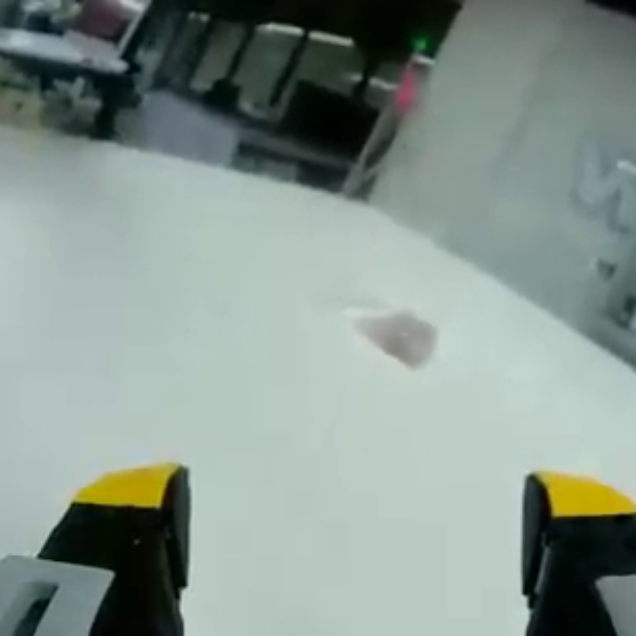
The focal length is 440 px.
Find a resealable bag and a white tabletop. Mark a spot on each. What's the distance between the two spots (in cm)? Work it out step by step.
Resealable bag: at (395, 337), depth: about 41.6 cm
White tabletop: at (69, 360), depth: about 19.8 cm
Gap in the image plane: about 19.7 cm
Depth gap = 41.6 - 19.8 = 21.8 cm
Distance = sqrt(gap in the image plane^2 + depth gap^2) = sqrt(19.7^2 + 21.8^2) = 29.4 cm
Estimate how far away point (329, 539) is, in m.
0.176
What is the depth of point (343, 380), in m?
0.315
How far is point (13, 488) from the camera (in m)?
0.118
